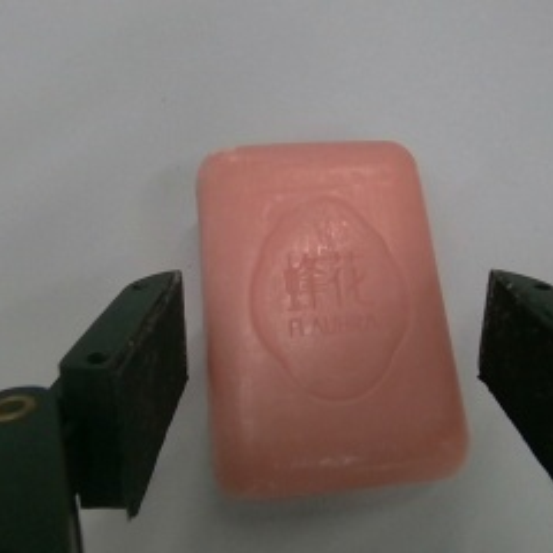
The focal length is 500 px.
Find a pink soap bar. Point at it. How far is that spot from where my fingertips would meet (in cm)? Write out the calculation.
Where the fingertips would meet: at (323, 310), depth ≈ 11.4 cm
Pink soap bar: at (337, 413), depth ≈ 9.9 cm
Forward = object depth − fingertip depth = 9.9 − 11.4 = -1.5 cm
Right of the fingertips ≈ 0.2 cm
Down from the fingertips ≈ 2.0 cm
Straight-line distance = √(forward² + right² + down²) = √((-1.5)² + 0.2² + 2.0²) = 2.5 cm
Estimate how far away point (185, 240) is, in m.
0.14
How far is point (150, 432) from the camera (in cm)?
7.8
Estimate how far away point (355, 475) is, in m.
0.10
